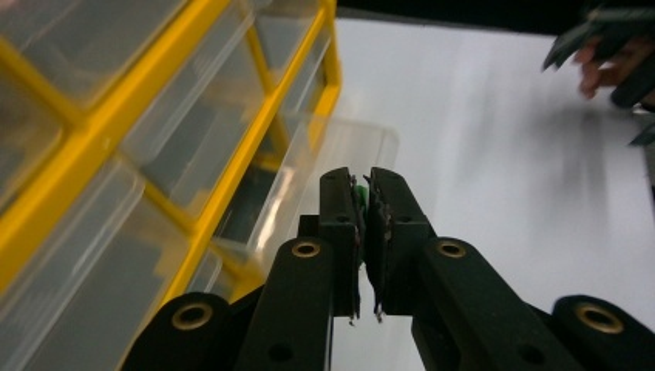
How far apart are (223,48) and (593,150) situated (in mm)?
377

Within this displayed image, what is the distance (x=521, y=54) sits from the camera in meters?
0.431

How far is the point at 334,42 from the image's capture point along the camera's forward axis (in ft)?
1.152

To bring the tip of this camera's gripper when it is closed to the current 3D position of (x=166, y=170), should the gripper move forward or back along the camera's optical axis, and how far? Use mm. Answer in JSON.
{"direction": "forward", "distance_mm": 60}

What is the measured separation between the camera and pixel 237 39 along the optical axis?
0.188 metres

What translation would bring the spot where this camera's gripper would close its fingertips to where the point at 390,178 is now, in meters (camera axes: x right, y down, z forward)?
(0.010, -0.010, -0.007)

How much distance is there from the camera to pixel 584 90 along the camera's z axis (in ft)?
1.067

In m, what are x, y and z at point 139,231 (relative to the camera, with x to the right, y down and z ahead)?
(-0.093, 0.022, 0.165)

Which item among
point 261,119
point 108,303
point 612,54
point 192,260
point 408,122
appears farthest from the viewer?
point 408,122

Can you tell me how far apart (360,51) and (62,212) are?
1.382 feet

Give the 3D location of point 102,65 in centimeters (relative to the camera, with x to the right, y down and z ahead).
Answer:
(-8.8, -4.7, 13.0)

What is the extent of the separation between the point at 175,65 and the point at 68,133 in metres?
0.055

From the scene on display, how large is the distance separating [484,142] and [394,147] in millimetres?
167

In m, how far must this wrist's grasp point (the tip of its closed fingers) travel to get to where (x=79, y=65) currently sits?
0.114

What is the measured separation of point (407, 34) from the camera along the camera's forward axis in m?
0.474

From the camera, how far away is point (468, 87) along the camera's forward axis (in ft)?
1.348

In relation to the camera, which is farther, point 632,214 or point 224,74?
point 632,214

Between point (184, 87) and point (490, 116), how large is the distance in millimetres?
342

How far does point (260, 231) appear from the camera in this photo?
22.6 cm

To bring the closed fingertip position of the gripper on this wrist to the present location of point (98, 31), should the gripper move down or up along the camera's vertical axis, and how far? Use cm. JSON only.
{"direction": "up", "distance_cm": 6.6}

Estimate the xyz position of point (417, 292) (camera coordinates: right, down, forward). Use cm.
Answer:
(2.2, 2.6, 8.0)

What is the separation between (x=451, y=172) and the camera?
0.351m

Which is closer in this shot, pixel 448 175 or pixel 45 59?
pixel 45 59

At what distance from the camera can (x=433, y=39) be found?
463 mm

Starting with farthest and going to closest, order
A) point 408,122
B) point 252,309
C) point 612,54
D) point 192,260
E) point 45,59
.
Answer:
point 408,122 → point 612,54 → point 192,260 → point 45,59 → point 252,309

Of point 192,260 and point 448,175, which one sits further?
point 448,175

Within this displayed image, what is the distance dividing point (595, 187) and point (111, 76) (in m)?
0.402
